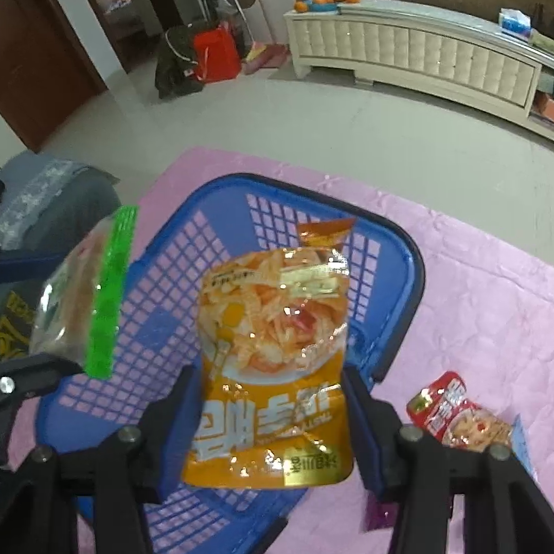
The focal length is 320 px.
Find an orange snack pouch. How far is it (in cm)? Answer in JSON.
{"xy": [269, 354], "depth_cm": 12.1}
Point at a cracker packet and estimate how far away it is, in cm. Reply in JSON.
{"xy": [89, 302], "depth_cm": 11.3}
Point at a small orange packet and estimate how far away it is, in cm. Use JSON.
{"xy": [325, 232], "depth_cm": 18.1}
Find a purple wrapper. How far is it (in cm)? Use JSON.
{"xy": [377, 516], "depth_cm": 19.2}
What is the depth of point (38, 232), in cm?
51.8
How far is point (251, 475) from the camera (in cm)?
10.6
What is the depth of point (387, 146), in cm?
98.1
